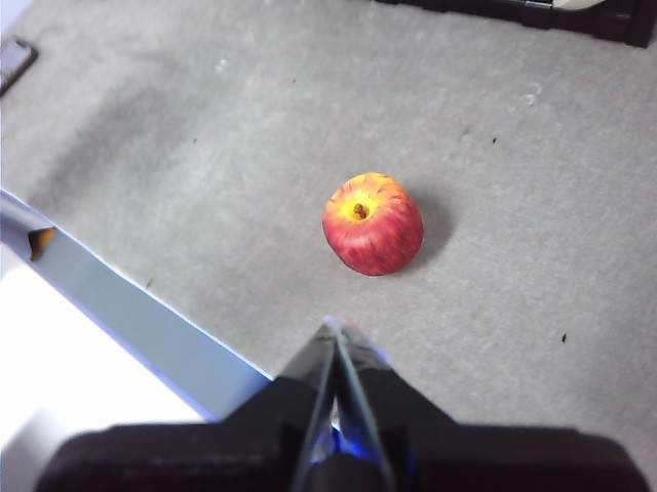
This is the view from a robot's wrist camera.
Q: Has the point at (385, 270) got more than 43 cm of space between it and the camera? Write 1 for yes and 0 for no.
A: 0
Q: how far away is the point at (64, 361) from the camera in this shot
A: ~42.7 cm.
Q: What's the depth to the point at (433, 323)?
A: ~33.9 cm.
